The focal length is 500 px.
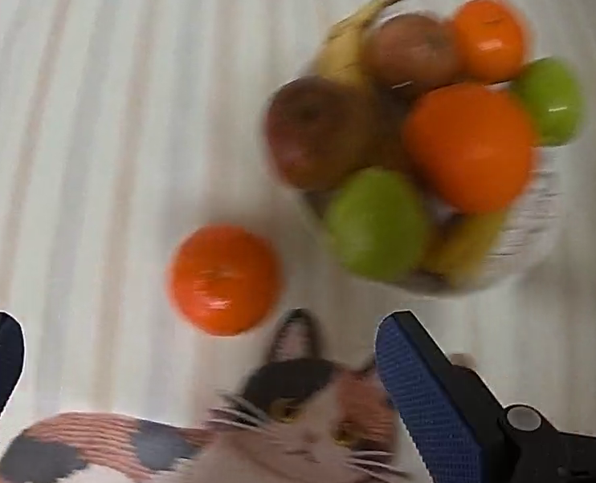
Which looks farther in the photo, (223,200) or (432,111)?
(223,200)

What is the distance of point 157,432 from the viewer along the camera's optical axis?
11.06 inches

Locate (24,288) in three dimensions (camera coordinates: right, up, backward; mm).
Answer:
(-180, -36, -292)

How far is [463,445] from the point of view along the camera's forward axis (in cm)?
8.1

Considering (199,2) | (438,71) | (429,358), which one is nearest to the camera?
(429,358)

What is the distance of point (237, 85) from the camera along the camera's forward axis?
1.139ft

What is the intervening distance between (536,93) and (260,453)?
11.35 inches

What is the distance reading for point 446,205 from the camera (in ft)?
0.970

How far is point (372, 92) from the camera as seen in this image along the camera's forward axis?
0.989 feet

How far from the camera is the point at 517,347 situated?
0.321 m

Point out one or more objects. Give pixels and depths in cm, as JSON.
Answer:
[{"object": "loose mandarin", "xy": [223, 280], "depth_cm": 26.0}, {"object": "white fruit bowl", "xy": [526, 243], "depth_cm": 31.5}]

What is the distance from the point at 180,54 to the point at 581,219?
13.65 inches

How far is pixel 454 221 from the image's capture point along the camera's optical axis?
301 millimetres

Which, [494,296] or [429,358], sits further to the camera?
[494,296]

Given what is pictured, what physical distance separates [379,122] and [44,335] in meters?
0.254

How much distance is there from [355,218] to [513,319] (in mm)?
163

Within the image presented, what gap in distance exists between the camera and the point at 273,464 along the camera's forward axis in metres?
0.285

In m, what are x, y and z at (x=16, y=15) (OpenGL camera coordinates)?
(-0.239, 0.195, -0.342)
